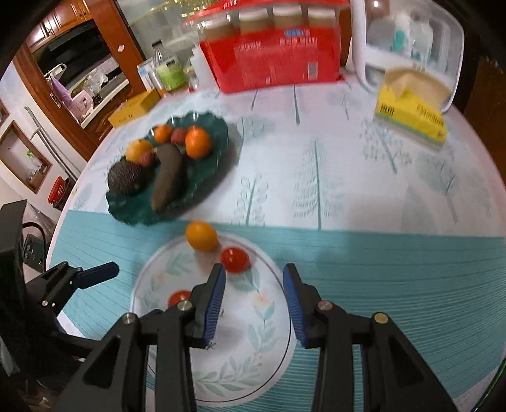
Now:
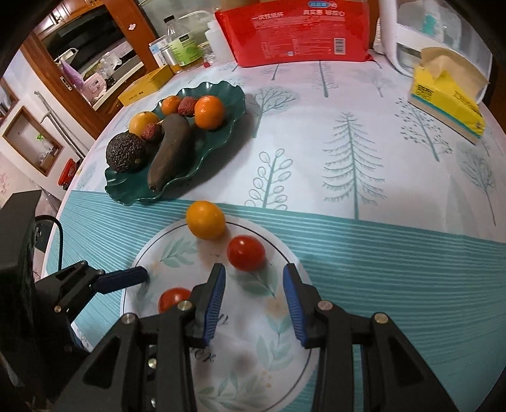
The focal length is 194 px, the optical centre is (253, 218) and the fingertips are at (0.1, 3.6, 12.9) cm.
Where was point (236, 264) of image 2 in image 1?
[228, 268]
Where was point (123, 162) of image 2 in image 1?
[125, 188]
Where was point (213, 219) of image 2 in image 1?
[208, 234]
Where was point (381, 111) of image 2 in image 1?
[346, 133]
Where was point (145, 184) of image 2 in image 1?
[147, 208]
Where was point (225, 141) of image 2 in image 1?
[213, 170]
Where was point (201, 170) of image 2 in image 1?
[195, 196]
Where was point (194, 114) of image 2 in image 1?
[185, 144]
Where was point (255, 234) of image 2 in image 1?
[241, 245]
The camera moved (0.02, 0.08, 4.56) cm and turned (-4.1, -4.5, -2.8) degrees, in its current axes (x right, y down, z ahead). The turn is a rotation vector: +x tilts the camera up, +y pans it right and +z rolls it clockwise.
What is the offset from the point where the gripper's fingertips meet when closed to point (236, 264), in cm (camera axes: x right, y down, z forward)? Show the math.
In image 1: (228, 268)
Lens distortion: too large to triangulate
Depth ≈ 13.6 cm
Right of the camera = (x - centre x) · depth / focal length = (236 - 253) · 13.6 / 194 = -1.2 cm
Down from the camera = (y - centre y) · depth / focal length = (264 - 218) · 13.6 / 194 = 3.2 cm
Offset = (right, down, depth) - fingertips = (-1.2, 3.2, 13.6) - (0.1, 3.6, 12.9) = (-1.3, -0.4, 0.7) cm
Would the fingertips close on that exact spot? maybe
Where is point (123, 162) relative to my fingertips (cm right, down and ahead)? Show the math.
In image 1: (125, 188)
Lens distortion: too large to triangulate
Depth ≈ 20.8 cm
Right of the camera ≈ -17.4 cm
Down from the camera ≈ -7.4 cm
Offset = (right, down, depth) - fingertips = (-17.4, -7.4, 20.8) - (0.1, 3.6, 12.9) = (-17.5, -11.0, 7.9) cm
Would the fingertips close on that exact spot? no
